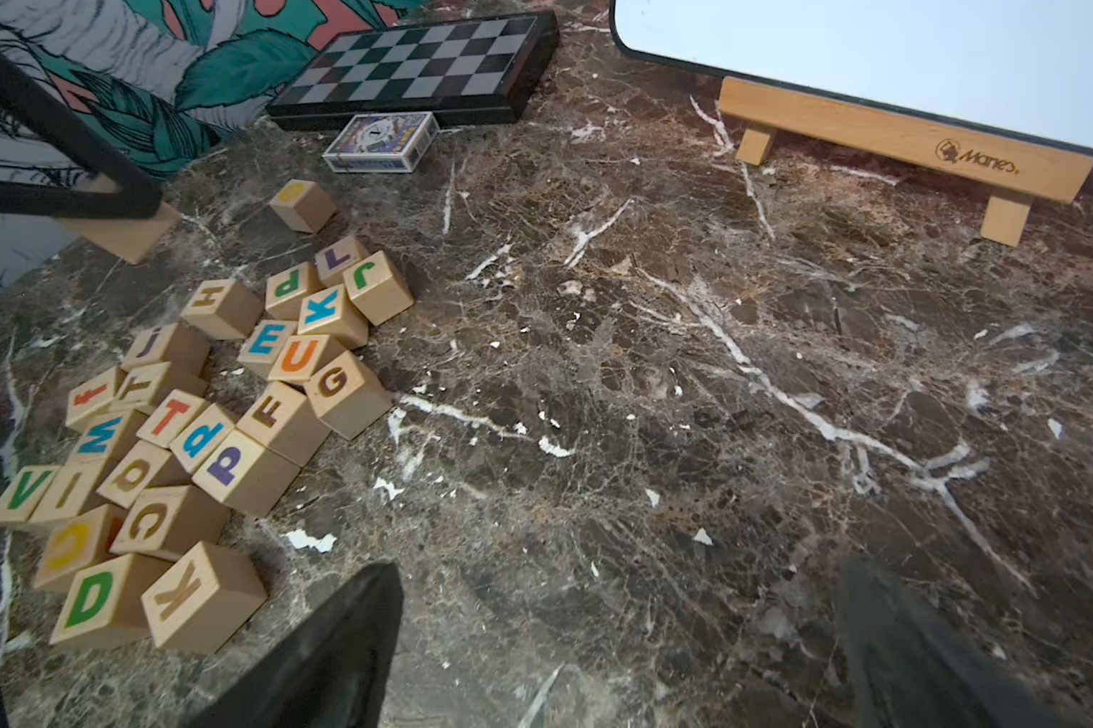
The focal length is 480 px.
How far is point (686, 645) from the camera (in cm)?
20.0
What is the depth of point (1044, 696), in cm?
17.2
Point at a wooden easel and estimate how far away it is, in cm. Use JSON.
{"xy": [1027, 170], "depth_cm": 24.2}
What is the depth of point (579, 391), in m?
0.28
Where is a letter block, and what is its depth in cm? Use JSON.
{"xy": [204, 597], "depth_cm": 21.5}
